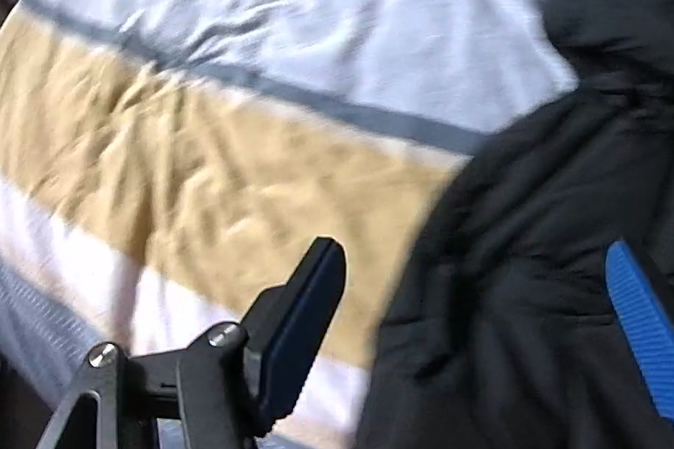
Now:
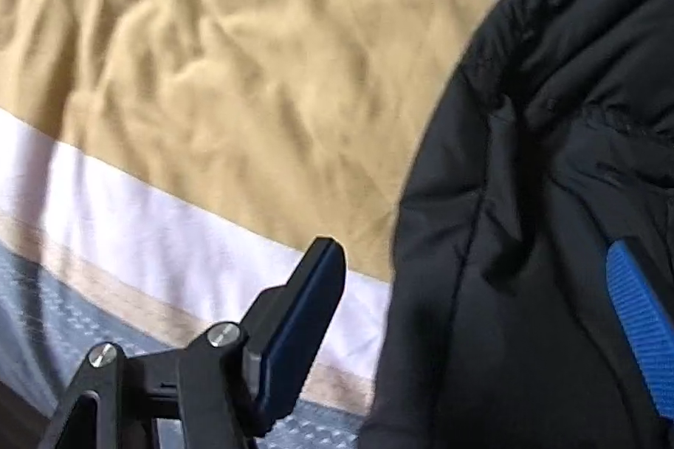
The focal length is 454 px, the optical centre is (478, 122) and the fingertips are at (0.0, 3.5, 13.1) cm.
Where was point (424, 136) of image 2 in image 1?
[401, 279]
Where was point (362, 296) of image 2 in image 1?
[352, 378]
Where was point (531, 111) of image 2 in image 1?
[464, 265]
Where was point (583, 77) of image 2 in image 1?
[505, 237]
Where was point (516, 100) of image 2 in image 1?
[454, 257]
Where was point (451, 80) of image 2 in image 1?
[417, 240]
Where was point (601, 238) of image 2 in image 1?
[508, 355]
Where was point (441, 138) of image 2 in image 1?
[408, 282]
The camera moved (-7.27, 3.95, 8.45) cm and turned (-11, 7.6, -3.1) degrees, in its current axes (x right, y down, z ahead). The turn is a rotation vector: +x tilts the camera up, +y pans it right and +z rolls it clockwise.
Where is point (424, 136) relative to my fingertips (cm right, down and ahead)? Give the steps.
Match in image 1: (401, 279)
Lens distortion: too large to triangulate
Depth by eye ~ 19.2 cm
Right of the camera = (x - centre x) * depth / focal length = (424 - 478) * 19.2 / 454 = -2.3 cm
Down from the camera = (y - centre y) * depth / focal length = (136 - 122) * 19.2 / 454 = 0.6 cm
From the fingertips = (right, down, depth) - fingertips = (-2.3, 0.6, 19.2) - (0.0, 3.5, 13.1) = (-2.3, -2.9, 6.1) cm
If I closed now, would that point be between the fingertips? no
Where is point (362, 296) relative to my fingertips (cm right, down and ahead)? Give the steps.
Match in image 1: (352, 378)
Lens distortion: too large to triangulate
Depth by eye ~ 19.8 cm
Right of the camera ~ -5.5 cm
Down from the camera ~ 8.2 cm
From the fingertips = (right, down, depth) - fingertips = (-5.5, 8.2, 19.8) - (0.0, 3.5, 13.1) = (-5.5, 4.7, 6.7) cm
If I closed now, would that point be between the fingertips? no
